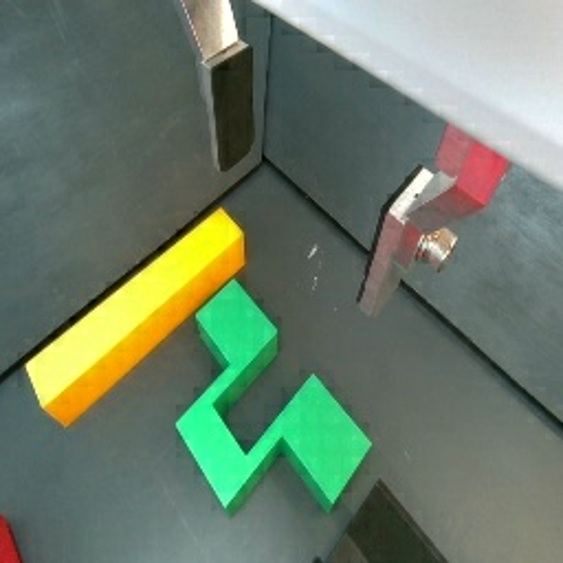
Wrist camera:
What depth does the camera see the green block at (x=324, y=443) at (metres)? 0.254 metres
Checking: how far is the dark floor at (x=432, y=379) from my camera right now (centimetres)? 30.9 centimetres
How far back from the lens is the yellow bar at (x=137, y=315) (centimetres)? 29.6 centimetres
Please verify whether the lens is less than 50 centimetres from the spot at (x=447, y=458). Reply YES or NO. YES
